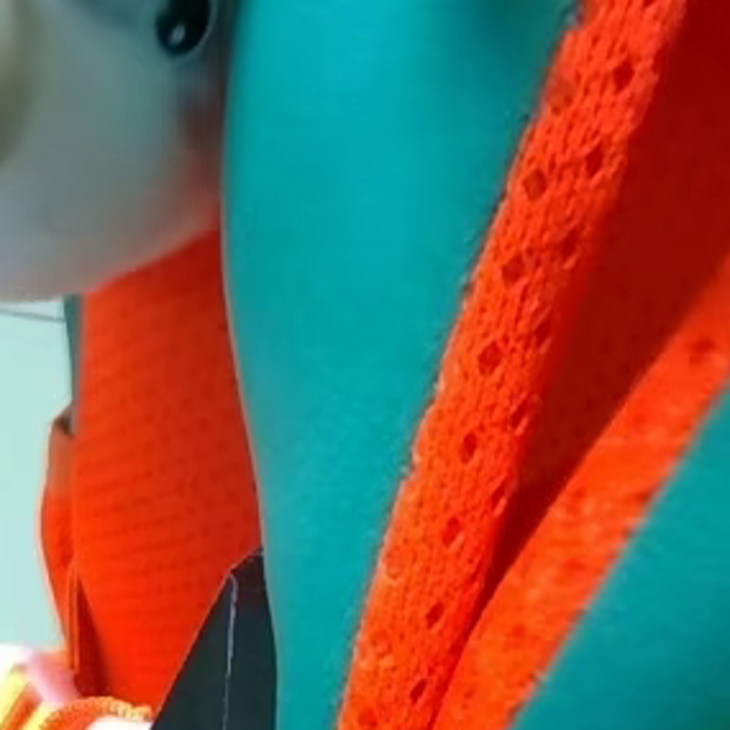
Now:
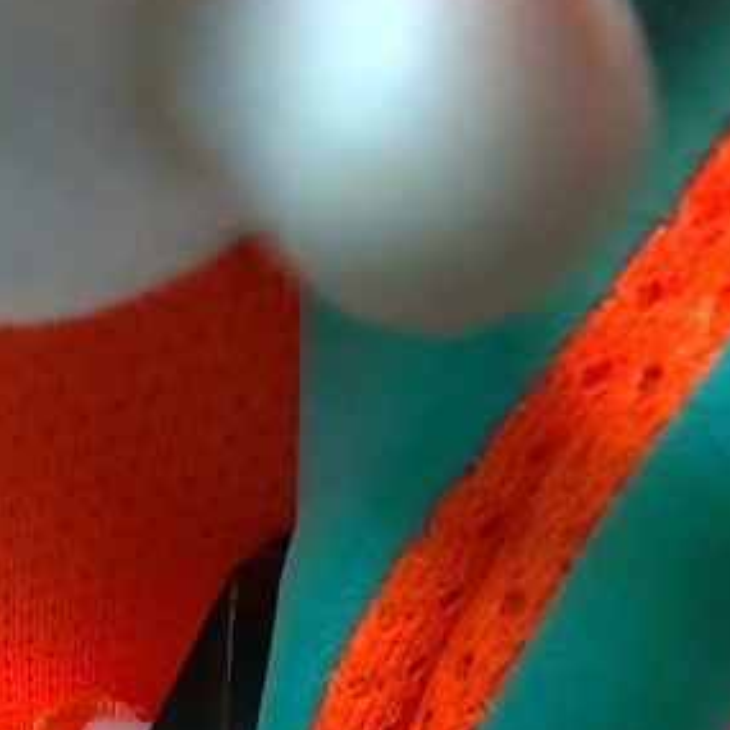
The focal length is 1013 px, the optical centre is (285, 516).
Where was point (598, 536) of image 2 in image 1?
moved
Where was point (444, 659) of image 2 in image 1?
moved
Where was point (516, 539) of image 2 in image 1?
moved
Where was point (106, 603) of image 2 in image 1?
out of view
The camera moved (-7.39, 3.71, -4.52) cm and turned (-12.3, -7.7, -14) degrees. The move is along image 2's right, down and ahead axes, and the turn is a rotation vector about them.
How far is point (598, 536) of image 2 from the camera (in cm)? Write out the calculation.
Match in image 1: it moved, so can't triangulate
Estimated depth ≈ 6.1 cm
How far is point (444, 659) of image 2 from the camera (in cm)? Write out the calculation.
Match in image 1: it moved, so can't triangulate
Estimated depth ≈ 6.8 cm
